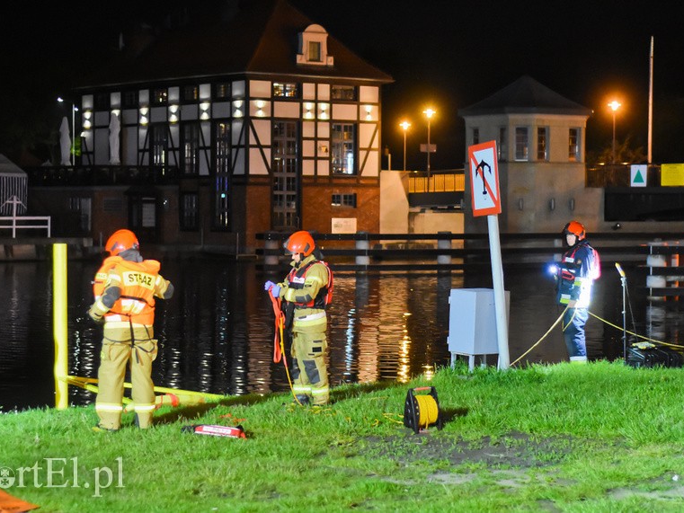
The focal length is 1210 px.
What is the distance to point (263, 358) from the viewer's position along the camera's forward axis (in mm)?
17258

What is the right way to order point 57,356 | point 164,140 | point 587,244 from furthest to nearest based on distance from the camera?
point 164,140 > point 587,244 > point 57,356

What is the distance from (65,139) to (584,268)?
142 feet

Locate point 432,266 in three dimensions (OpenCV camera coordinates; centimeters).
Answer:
(287, 31, 3833)

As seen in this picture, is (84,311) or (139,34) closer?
(84,311)

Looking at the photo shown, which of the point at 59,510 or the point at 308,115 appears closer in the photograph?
the point at 59,510

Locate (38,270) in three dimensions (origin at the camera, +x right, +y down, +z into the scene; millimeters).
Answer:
(-9099, 431, 36215)

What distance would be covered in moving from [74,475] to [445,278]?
2637 centimetres

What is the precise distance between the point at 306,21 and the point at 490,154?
40836 millimetres

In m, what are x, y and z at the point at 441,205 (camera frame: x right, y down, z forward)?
(4.37, -2.24, 53.07)

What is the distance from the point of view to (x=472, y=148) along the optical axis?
541 inches

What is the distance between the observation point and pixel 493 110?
4435cm

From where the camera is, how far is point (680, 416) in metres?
10.5

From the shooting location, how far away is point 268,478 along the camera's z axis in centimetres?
847

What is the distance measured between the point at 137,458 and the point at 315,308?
3.05 m

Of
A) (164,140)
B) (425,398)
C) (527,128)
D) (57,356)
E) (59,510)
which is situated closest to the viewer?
(59,510)

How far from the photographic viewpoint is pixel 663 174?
4769 centimetres

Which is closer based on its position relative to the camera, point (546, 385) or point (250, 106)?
point (546, 385)

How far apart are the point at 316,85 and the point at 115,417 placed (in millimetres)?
41184

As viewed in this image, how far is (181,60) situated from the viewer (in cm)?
5395

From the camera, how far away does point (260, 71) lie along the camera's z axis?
4929 cm

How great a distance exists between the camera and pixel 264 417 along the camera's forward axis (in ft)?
36.3

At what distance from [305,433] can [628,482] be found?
304 centimetres
